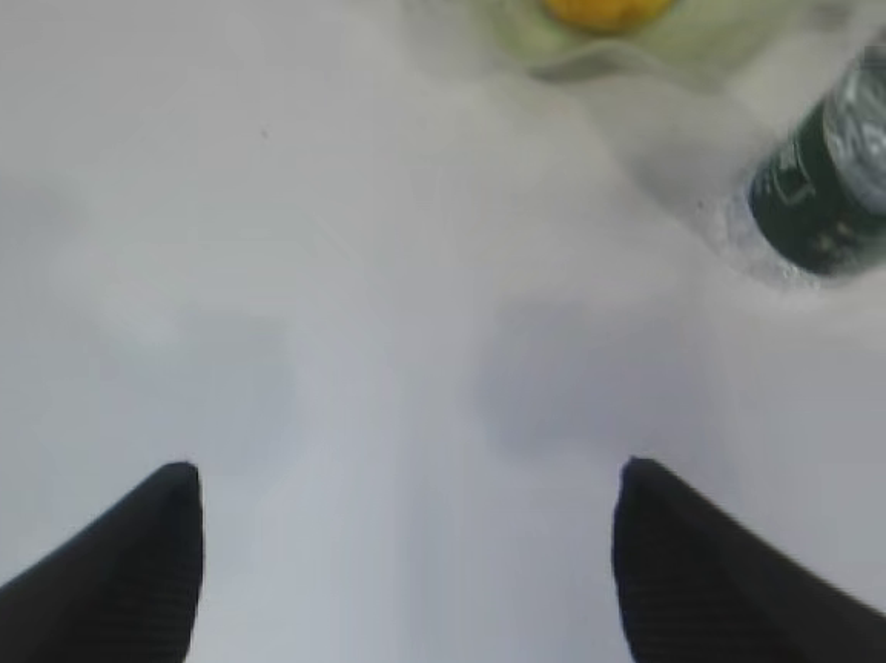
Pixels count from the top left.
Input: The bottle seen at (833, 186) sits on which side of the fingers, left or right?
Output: right
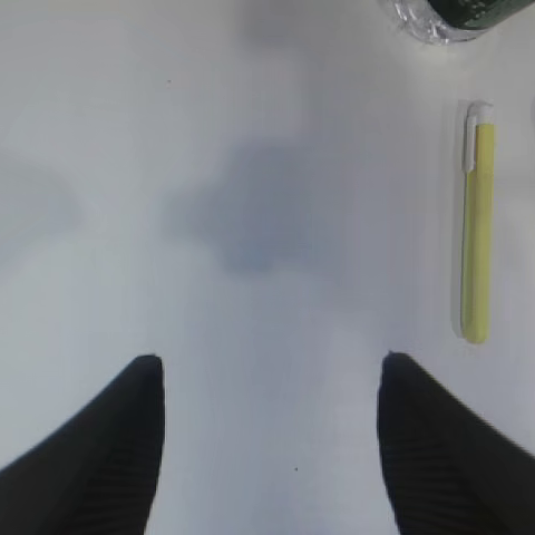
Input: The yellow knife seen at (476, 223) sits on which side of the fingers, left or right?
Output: right
